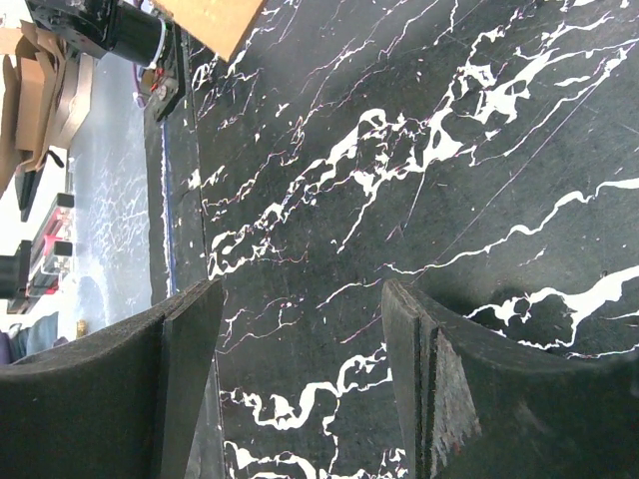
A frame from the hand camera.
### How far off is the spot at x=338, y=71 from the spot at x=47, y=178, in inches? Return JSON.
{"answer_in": 48.5}

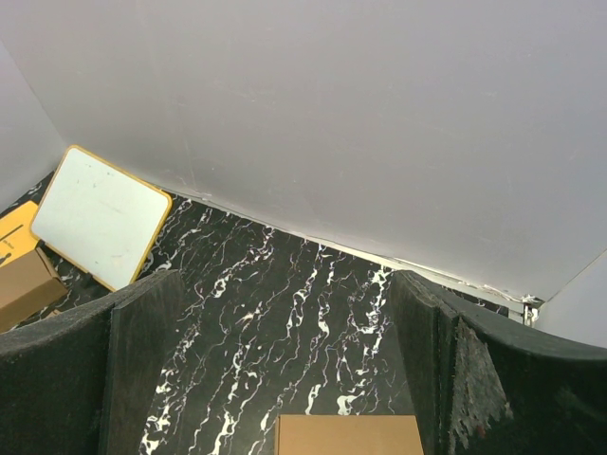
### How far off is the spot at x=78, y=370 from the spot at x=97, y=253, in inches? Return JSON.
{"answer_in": 29.1}

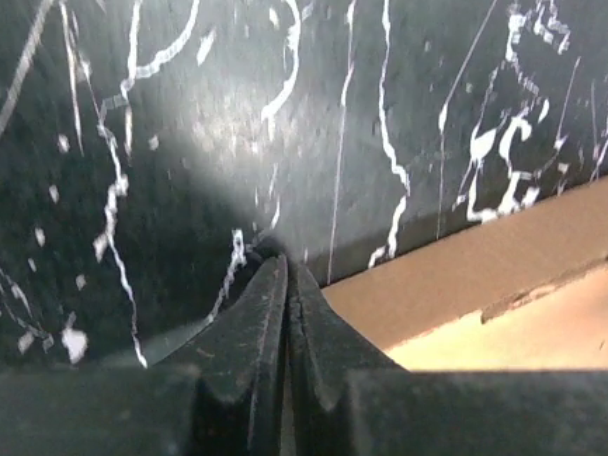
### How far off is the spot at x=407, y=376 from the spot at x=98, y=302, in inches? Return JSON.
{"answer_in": 4.4}

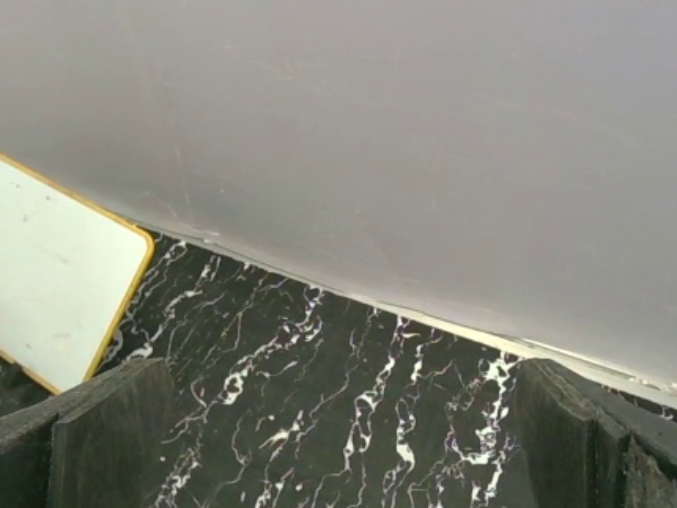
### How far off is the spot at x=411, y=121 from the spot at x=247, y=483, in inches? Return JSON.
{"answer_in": 16.5}

